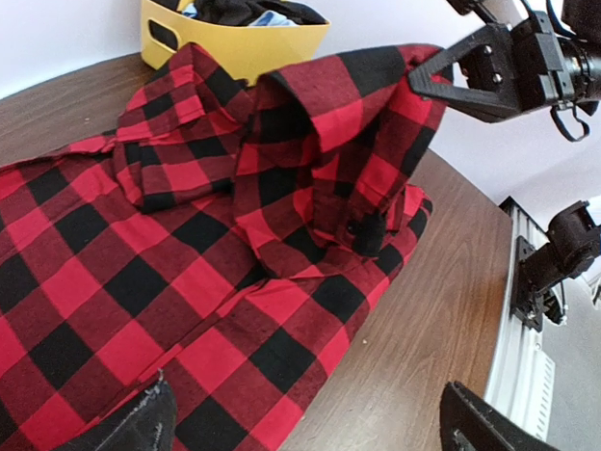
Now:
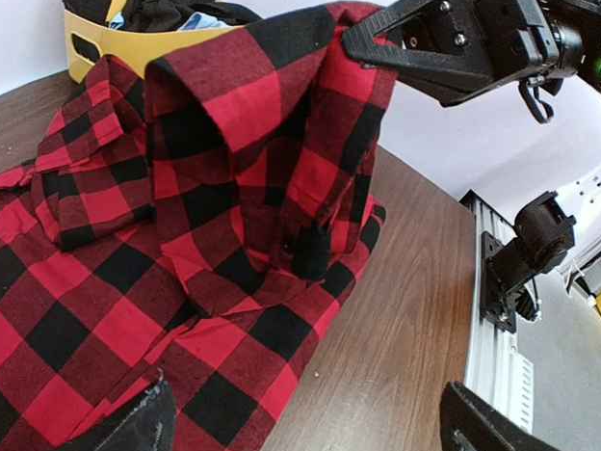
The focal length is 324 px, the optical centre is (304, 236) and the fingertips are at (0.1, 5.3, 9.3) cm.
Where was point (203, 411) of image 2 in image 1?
[267, 361]
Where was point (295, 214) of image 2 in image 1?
[360, 203]
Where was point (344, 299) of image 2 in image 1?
[393, 277]
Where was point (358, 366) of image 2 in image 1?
[400, 339]
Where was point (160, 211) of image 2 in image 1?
[238, 186]
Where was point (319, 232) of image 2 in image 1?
[379, 219]
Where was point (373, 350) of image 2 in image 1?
[414, 327]
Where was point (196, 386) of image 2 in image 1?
[263, 338]
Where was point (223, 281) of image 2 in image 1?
[292, 250]
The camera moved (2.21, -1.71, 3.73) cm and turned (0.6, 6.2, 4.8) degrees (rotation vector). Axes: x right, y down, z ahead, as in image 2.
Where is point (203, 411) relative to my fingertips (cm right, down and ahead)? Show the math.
Same point in image 1: (267, 361)
Lens distortion: too large to triangulate
Depth by eye ≈ 18.3 cm
Right of the camera ≈ -6.5 cm
Down from the camera ≈ 11.4 cm
Offset = (right, down, depth) - fingertips = (-6.5, 11.4, 18.3) - (0.1, 5.3, 9.3) = (-6.6, 6.1, 9.0) cm
Is that point where the fingertips would close? no
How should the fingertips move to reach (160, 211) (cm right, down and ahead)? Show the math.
Same point in image 1: (238, 186)
Lens distortion: too large to triangulate
Depth by eye ≈ 22.4 cm
Right of the camera ≈ -10.7 cm
Down from the camera ≈ -1.8 cm
Offset = (right, down, depth) - fingertips = (-10.7, -1.8, 22.4) - (0.1, 5.3, 9.3) = (-10.8, -7.1, 13.1) cm
Is that point where the fingertips would close? no
